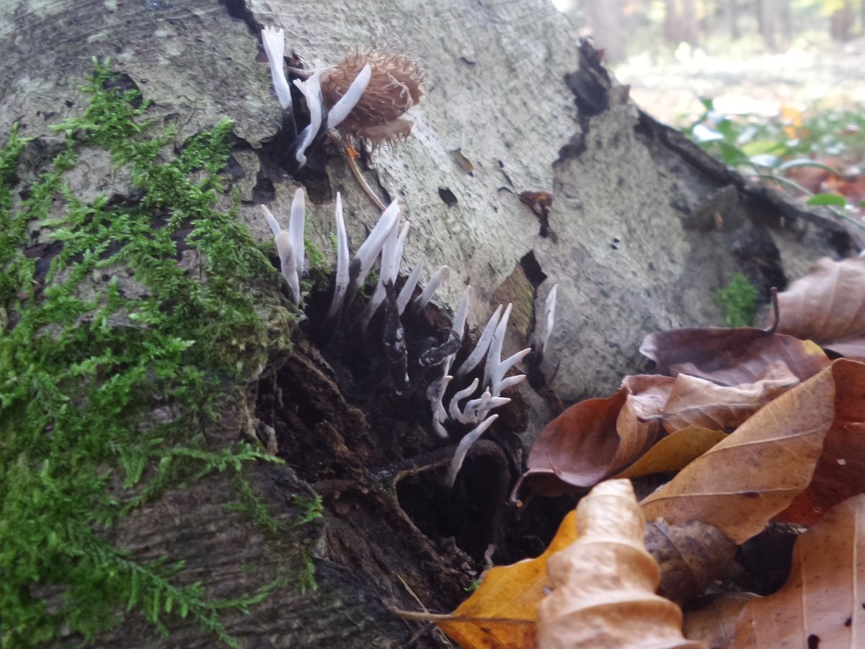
[request] How much distance lies between the cluster of white fungal fingers seen at 388,275 and the spiky brown beech nut husk seen at 376,96, point to point? Roughly is fine.
[reply] approx. 4 centimetres
[request] Does the spiky brown beech nut husk seen at 376,96 fit in 4 centimetres of space side to side? (Y/N)
[reply] Y
[request] From end to end, how long is the fungus growing from log seen at 290,243? Roughly is fine.
[reply] approx. 2 centimetres
[request] How long do you think the thin brown stem seen at 355,169 is? Roughly is fine.
[reply] approx. 2 centimetres
[request] I'd like to know the distance between the thin brown stem seen at 355,169 and the dry brown leaf seen at 753,466. Roughly is fine.
[reply] approx. 11 centimetres
